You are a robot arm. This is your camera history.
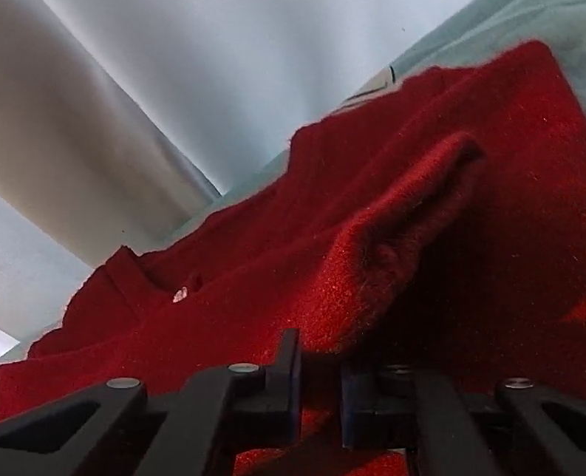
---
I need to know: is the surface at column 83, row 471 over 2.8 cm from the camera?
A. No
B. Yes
B.
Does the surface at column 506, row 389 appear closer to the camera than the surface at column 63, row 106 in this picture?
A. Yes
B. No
A.
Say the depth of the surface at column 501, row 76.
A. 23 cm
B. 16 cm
A.
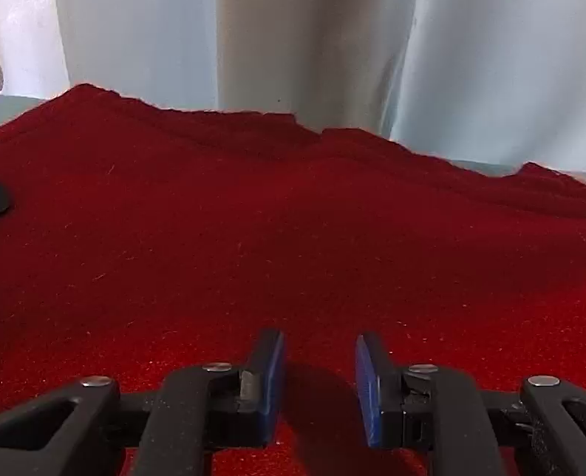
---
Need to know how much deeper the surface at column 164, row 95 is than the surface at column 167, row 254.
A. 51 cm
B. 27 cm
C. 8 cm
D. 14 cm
B.
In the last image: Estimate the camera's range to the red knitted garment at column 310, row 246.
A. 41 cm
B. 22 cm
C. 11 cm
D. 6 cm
B.
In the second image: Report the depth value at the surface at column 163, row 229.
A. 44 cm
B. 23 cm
B.
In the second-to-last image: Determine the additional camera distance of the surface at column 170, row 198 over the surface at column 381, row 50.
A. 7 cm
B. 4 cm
A.
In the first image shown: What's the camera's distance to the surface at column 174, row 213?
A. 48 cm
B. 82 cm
A.
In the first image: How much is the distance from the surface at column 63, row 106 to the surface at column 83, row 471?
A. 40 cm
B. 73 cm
A.
